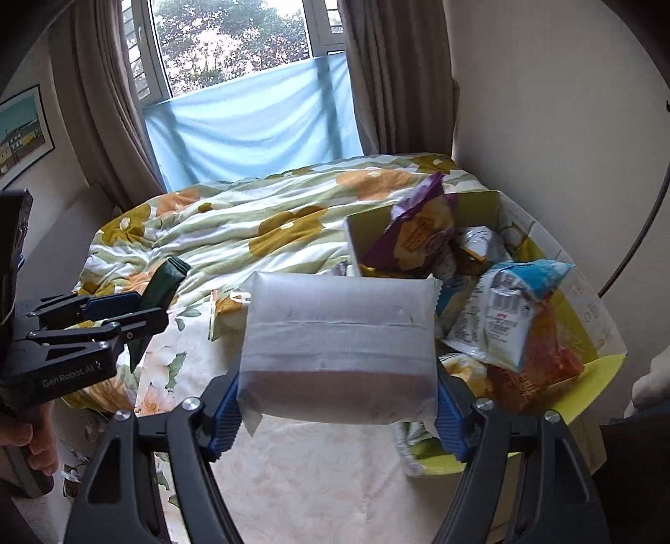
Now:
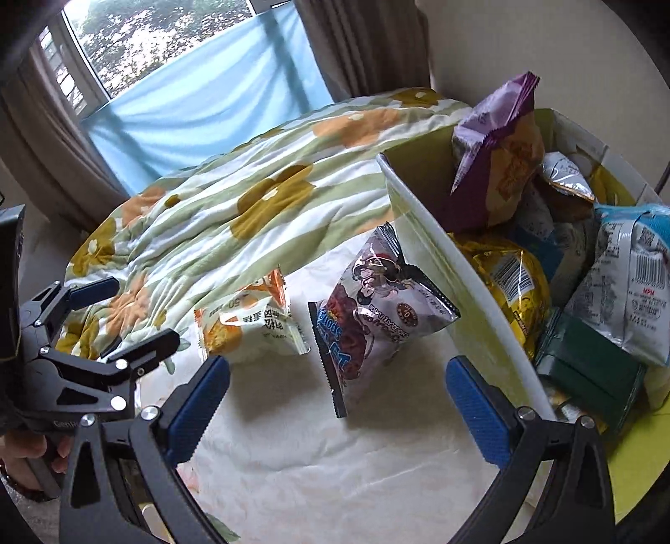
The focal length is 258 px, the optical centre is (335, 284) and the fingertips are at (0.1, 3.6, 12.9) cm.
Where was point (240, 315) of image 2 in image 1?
[243, 296]
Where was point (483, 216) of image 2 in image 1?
[392, 261]
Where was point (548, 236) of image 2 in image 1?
[445, 281]
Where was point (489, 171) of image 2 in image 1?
[398, 234]
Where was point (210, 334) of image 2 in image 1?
[221, 303]
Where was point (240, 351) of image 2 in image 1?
[236, 317]
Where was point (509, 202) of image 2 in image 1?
[414, 255]
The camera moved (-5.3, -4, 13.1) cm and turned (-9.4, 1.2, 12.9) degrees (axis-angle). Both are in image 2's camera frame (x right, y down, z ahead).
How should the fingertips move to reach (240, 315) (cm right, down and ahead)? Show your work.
Same point in image 1: (243, 296)
Lens distortion: small
With the camera's turn undone = (243, 296) rotated by (9.4, -1.2, -12.9) degrees = (237, 275)
Shift in y = 275 - 315 = -40 px
Pixels from centre = 275 - 284 = -9 px
Depth = (focal length * move down - pixels from centre * move ahead) / shift = (258 * (-4) - (-9) * 13.1) / (-40) = (-1032 - (-117.9)) / (-40) = -914.1 / (-40) = 22.9 cm
Right of the camera ≈ -9.0 cm
Down from the camera ≈ 2.9 cm
Offset = (right, down, depth) - fingertips = (-9.0, 2.9, 22.9) - (0.1, 3.6, 12.9) = (-9.1, -0.7, 10.0) cm
If I closed now, would that point be between the fingertips? no
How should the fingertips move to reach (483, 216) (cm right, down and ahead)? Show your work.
Same point in image 1: (392, 261)
Lens distortion: too large to triangulate
Depth ≈ 15.0 cm
Right of the camera ≈ 10.0 cm
Down from the camera ≈ -4.7 cm
Offset = (right, down, depth) - fingertips = (10.0, -4.7, 15.0) - (0.1, 3.6, 12.9) = (9.9, -8.3, 2.1) cm
If I closed now, would that point be between the fingertips? no
